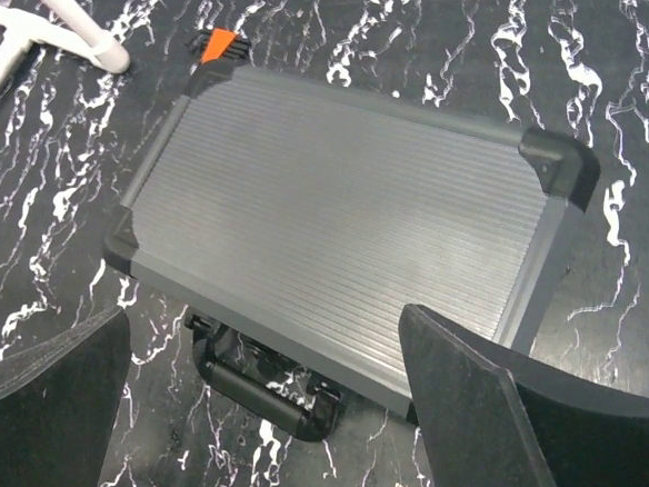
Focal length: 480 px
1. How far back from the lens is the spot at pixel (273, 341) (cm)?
It's 32.8cm away.
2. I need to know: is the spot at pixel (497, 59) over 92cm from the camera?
No
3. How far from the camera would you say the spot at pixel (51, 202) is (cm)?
Maybe 54.6cm.
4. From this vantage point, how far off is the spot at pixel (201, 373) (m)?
Maybe 0.412m.
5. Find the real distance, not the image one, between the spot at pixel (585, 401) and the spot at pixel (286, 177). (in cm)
Roughly 30.5cm in a straight line.
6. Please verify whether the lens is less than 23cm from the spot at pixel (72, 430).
Yes
